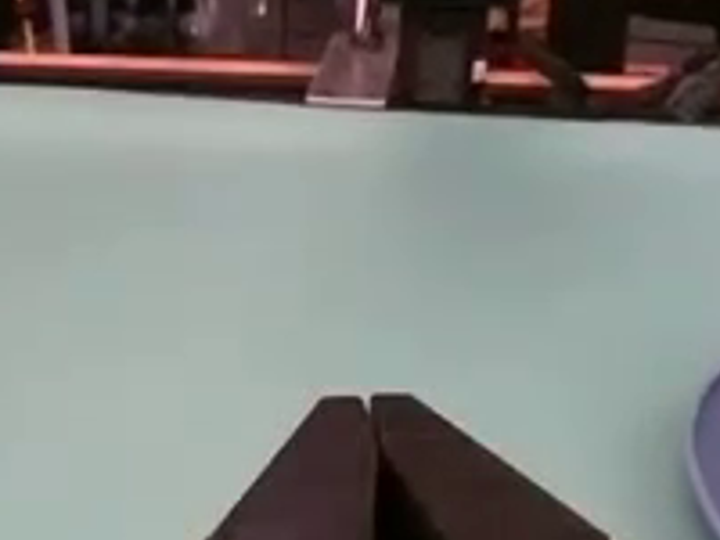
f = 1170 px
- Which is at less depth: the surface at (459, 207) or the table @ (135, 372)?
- The table @ (135, 372)
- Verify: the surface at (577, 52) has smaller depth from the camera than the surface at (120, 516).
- Nope
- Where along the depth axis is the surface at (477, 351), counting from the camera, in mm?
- 505 millimetres
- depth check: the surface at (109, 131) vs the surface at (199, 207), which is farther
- The surface at (109, 131)
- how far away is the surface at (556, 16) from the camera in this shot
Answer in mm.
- 1074 millimetres
